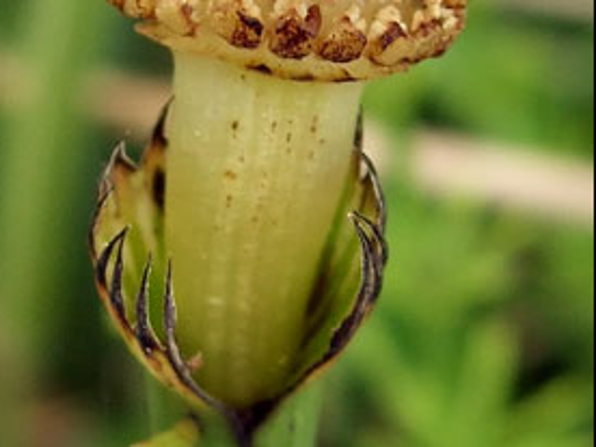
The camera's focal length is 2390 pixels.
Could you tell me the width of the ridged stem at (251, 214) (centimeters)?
0.5 cm
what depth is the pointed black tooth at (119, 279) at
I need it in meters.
0.075 m
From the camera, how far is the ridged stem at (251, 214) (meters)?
0.078 m
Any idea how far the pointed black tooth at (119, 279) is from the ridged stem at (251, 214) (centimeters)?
0.5 cm
